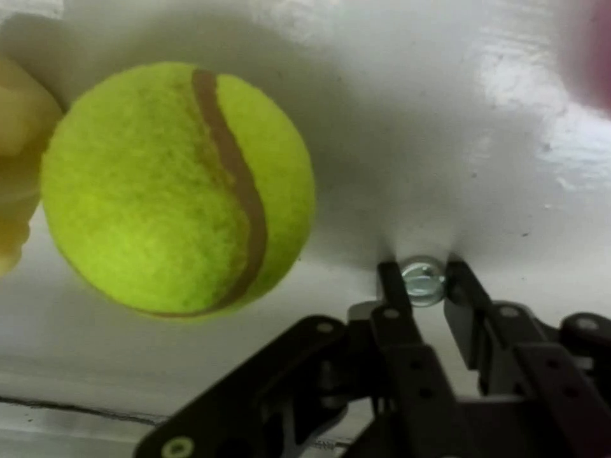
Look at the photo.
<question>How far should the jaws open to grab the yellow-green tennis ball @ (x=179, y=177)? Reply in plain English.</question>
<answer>Somewhere near 2.3 in.</answer>
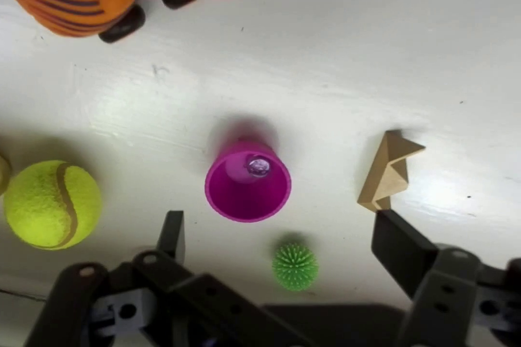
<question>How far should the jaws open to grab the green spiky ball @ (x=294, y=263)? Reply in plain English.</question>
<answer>Somewhere near 1.4 in.</answer>
